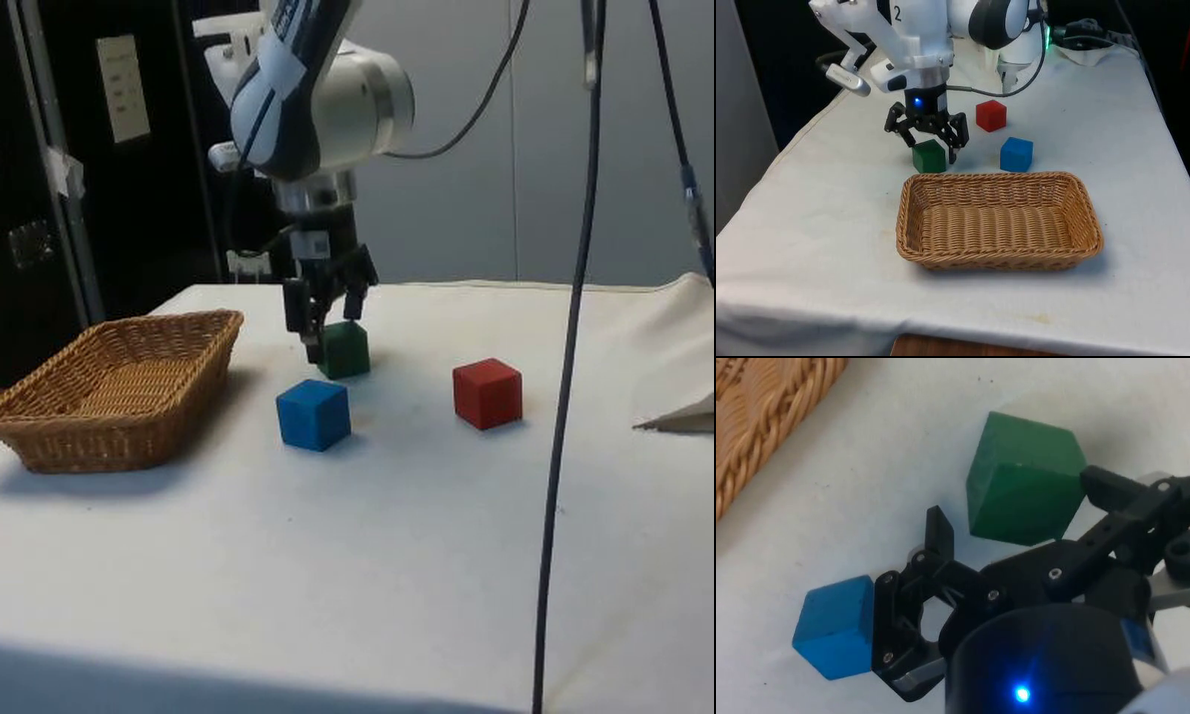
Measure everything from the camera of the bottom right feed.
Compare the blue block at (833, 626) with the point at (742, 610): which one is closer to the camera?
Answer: The blue block at (833, 626), by the look of it.
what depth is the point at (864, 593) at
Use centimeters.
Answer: About 31.9cm from the camera.
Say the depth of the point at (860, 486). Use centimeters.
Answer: I'd estimate 27.9cm.
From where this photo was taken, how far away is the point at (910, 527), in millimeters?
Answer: 303mm from the camera.
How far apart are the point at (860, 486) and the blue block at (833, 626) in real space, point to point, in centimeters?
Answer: 9.7cm
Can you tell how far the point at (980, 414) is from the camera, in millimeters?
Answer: Estimated at 249mm.
